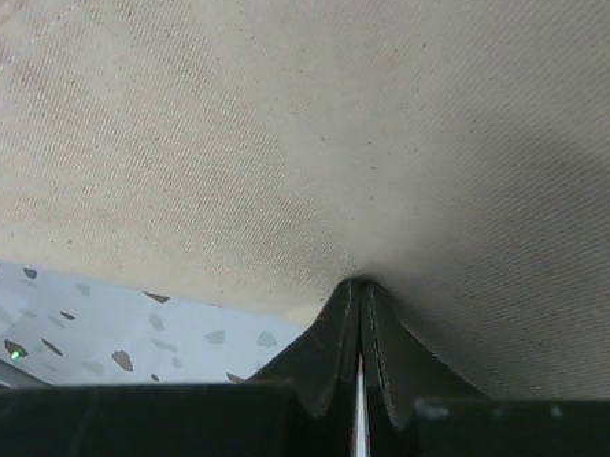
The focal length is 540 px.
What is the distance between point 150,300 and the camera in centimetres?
21.5

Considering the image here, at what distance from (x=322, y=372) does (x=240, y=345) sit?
128mm

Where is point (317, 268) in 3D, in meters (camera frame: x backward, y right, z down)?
(-0.146, 0.004, 0.011)

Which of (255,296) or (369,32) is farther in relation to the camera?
(255,296)

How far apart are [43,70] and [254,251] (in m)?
0.068

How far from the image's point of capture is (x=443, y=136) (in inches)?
4.08

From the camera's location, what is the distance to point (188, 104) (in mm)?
127

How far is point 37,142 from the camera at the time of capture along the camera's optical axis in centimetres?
15.6

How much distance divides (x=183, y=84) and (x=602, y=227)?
0.095 metres

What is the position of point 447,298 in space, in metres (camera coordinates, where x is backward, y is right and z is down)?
(-0.133, 0.036, 0.018)

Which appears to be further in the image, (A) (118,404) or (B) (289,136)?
(B) (289,136)

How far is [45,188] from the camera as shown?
0.551ft

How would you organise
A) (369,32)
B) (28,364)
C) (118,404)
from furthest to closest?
(28,364)
(369,32)
(118,404)

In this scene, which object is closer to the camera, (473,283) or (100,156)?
(473,283)

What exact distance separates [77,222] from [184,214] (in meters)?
0.043

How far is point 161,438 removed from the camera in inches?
1.30

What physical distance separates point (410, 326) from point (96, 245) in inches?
3.90

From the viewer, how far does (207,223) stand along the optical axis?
14.8 cm

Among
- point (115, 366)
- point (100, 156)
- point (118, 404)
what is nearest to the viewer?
point (118, 404)

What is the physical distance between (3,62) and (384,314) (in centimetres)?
11.4

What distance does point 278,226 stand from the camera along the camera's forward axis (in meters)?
0.140

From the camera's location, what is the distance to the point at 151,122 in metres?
0.134

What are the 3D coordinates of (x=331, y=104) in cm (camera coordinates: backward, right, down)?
(-11.1, 0.5, -2.5)
